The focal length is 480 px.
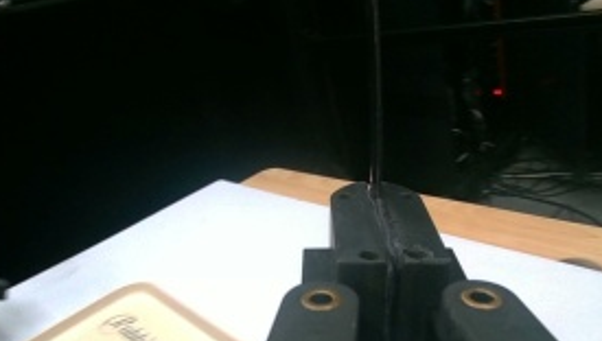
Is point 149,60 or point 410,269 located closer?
point 410,269

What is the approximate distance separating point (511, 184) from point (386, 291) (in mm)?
1961

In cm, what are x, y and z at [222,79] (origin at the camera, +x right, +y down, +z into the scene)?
(-20.1, -23.3, 125.2)

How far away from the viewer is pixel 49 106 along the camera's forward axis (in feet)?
3.167

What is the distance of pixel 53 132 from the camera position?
0.975 metres

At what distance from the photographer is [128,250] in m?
0.631

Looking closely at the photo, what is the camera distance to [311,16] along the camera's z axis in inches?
55.63

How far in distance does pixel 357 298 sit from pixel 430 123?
1.736m

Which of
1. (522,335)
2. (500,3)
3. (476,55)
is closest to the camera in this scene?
(522,335)

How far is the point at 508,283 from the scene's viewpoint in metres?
0.395

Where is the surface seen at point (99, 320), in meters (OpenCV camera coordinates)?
(-0.206, 0.154, 0.490)

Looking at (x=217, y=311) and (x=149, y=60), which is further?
(x=149, y=60)

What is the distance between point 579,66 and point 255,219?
5.218ft

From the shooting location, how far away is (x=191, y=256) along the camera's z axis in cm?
57.2

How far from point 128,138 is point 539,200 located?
142.4 centimetres

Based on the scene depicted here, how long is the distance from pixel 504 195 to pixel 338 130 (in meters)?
0.738

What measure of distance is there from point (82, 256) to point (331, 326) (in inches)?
25.94

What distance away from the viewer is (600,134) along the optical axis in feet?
5.873

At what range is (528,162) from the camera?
1981 mm

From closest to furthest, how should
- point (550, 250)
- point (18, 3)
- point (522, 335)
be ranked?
point (522, 335), point (550, 250), point (18, 3)

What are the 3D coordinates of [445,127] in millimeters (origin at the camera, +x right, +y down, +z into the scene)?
(532, -156, 1727)

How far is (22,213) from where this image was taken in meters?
0.943

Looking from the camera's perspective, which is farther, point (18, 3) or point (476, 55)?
point (476, 55)
